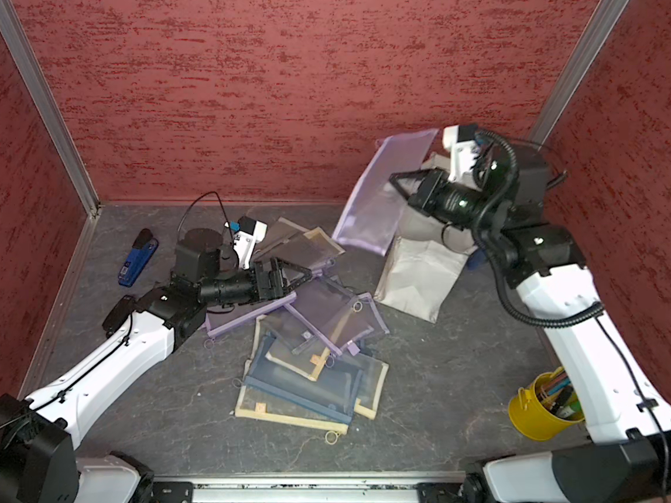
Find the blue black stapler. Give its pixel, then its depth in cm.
(144, 243), 108.1 cm
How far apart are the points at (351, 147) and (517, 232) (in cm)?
65.1
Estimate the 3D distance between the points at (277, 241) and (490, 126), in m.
0.603
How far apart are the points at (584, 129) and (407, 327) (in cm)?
58.3
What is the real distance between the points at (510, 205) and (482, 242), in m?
0.055
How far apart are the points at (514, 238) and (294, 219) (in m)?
0.731
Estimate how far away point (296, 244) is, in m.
1.100
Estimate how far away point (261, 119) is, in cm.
104.1
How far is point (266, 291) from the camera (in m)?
0.668
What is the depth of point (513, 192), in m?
0.505
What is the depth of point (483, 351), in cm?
95.1
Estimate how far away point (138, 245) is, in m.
1.086
